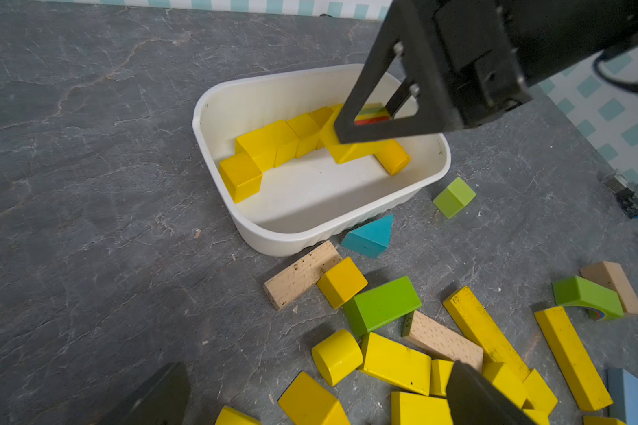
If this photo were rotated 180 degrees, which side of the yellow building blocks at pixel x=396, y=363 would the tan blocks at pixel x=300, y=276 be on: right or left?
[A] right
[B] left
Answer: A
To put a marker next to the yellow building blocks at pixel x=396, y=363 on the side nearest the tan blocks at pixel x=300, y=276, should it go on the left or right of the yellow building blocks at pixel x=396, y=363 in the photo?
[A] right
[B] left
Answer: B
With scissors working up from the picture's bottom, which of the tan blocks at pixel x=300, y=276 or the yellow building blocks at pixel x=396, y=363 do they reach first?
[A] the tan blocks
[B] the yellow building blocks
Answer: B
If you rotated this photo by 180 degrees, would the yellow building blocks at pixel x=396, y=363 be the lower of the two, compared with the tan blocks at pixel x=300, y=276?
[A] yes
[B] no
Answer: B
